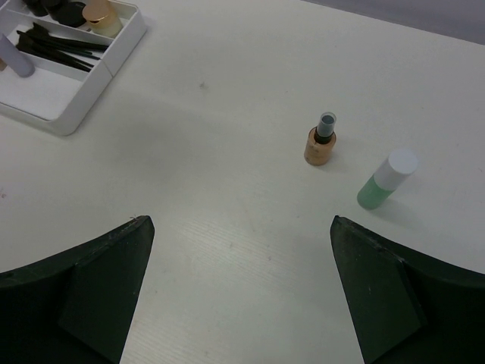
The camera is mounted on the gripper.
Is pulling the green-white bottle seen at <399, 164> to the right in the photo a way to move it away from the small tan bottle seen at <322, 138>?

yes

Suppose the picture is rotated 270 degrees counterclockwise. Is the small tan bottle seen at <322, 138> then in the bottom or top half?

bottom

